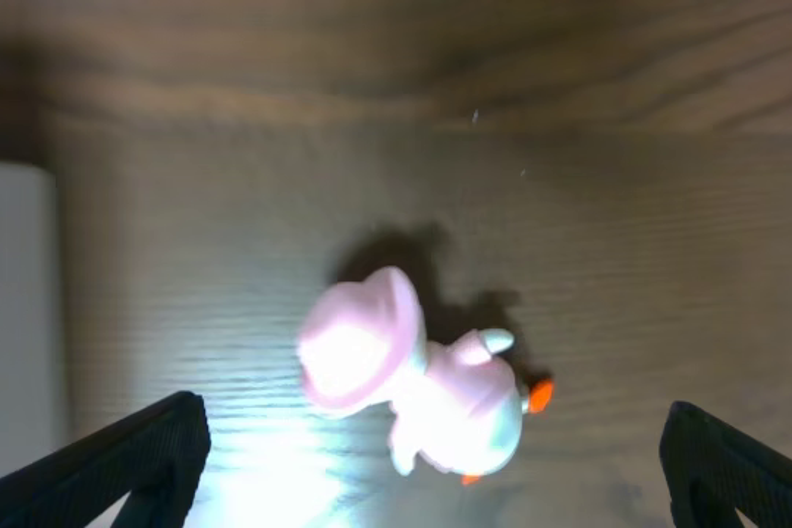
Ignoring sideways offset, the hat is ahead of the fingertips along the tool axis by 8.1 cm.
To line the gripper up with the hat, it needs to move 2.6 cm left.
